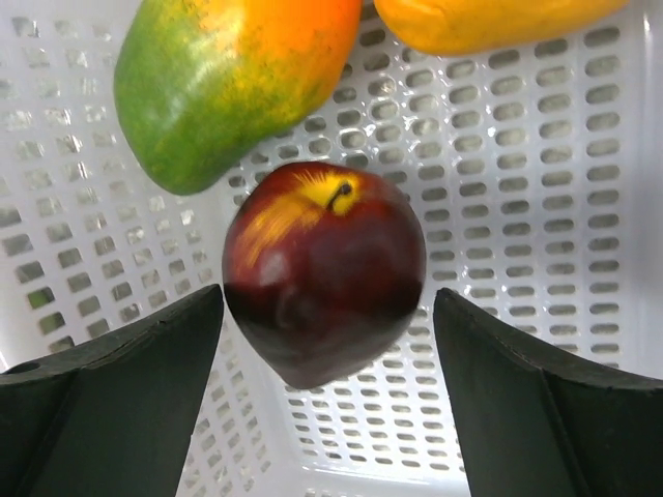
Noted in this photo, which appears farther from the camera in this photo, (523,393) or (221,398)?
(221,398)

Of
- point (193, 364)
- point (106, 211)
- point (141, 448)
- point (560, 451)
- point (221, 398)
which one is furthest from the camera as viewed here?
point (221, 398)

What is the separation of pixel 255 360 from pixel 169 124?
14.5 cm

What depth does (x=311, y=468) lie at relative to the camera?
9.92 inches

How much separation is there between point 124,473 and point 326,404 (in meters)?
0.161

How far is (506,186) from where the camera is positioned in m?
0.165

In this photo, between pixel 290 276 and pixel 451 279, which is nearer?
pixel 290 276

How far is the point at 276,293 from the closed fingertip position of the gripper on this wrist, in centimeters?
2.6

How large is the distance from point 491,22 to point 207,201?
0.482 ft

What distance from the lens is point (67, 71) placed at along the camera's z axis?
0.488 feet

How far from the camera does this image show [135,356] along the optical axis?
0.088m

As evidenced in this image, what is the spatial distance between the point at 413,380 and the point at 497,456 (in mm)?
125

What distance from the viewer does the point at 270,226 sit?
0.130 m

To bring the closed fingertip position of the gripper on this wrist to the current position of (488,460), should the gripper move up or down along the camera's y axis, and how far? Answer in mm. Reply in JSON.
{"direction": "down", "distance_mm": 31}

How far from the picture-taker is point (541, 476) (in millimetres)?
71

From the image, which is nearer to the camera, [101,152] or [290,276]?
[290,276]

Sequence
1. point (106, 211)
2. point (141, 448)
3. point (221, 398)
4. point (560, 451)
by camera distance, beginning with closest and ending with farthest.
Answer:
point (560, 451)
point (141, 448)
point (106, 211)
point (221, 398)

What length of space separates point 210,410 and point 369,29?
0.197m

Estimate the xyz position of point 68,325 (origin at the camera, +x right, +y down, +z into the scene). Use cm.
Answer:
(-10.4, 3.1, 15.5)

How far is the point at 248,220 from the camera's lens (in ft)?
0.445

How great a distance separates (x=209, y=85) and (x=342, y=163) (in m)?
0.071

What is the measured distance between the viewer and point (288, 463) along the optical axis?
253mm

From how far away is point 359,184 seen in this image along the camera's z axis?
136 millimetres

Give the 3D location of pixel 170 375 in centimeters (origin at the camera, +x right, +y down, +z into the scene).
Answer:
(-4.4, 3.4, 10.6)

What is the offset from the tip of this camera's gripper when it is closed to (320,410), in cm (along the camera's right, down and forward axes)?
(-0.6, 7.7, 8.8)

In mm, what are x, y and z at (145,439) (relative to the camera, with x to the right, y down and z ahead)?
(-45, 45, 93)

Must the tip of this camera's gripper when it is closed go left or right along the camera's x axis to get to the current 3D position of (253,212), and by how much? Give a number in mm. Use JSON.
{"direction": "left", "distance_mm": 23}
